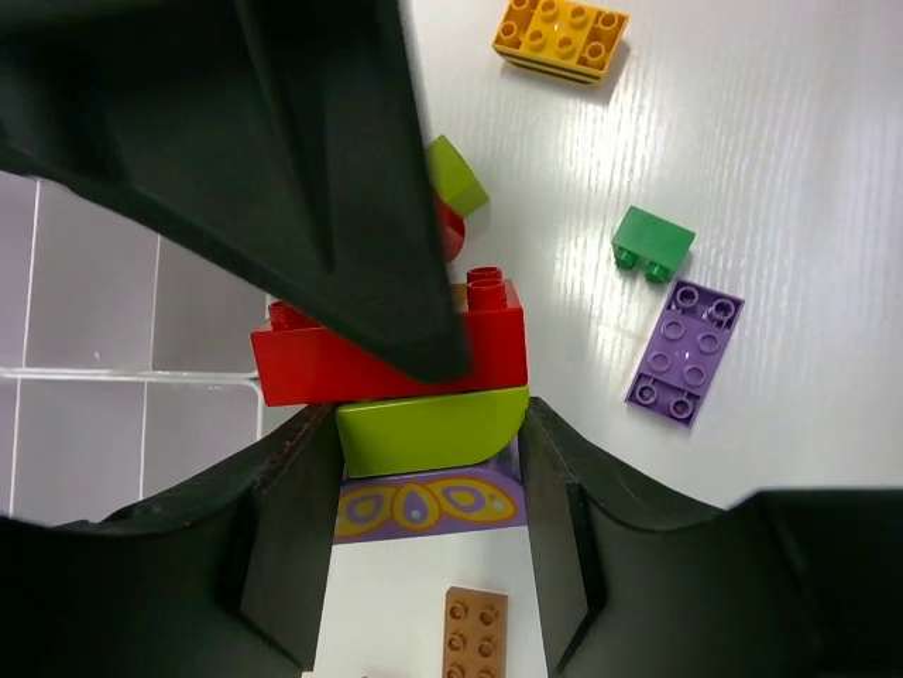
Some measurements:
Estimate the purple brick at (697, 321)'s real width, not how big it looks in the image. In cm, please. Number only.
3.1
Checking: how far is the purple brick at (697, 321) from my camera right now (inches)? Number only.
9.9
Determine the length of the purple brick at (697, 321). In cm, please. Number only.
6.1
